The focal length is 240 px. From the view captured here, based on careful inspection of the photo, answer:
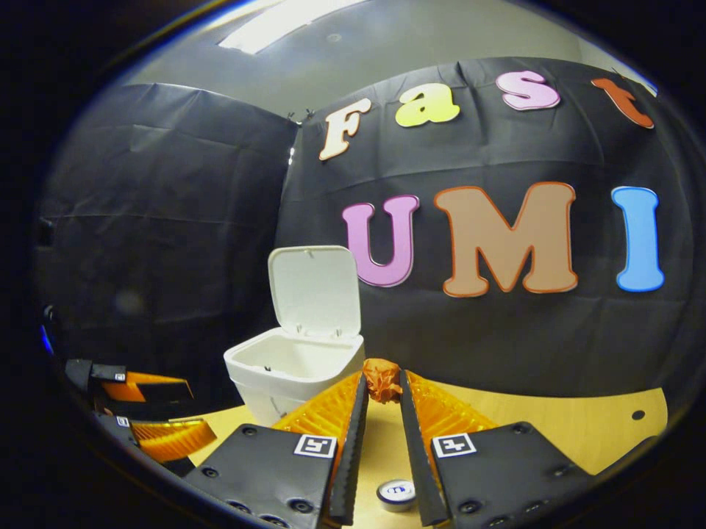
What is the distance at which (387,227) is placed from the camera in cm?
70.2

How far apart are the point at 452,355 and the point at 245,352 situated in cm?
51.0

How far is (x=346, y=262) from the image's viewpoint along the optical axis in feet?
1.251

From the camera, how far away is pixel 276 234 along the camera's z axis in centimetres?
102.7

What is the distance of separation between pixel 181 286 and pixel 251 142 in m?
0.781

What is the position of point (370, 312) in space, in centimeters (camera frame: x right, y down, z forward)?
(5.4, 16.9, 74.2)

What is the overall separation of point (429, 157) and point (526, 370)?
704mm

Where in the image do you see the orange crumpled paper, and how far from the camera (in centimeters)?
(382, 374), 13.4 centimeters

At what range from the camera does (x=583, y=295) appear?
344mm

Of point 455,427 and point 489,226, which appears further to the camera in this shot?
point 489,226

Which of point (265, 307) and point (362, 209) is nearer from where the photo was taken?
point (362, 209)

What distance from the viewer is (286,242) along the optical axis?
102.1cm

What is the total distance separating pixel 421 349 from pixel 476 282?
0.270 m

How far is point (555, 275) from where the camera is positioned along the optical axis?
15.36 inches

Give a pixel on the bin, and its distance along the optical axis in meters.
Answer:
[291,368], 0.426 meters

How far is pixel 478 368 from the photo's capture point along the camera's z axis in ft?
1.681

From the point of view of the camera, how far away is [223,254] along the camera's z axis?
845 mm

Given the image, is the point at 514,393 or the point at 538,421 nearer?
the point at 538,421

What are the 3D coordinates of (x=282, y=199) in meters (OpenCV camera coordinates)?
(-0.325, -0.343, 1.051)
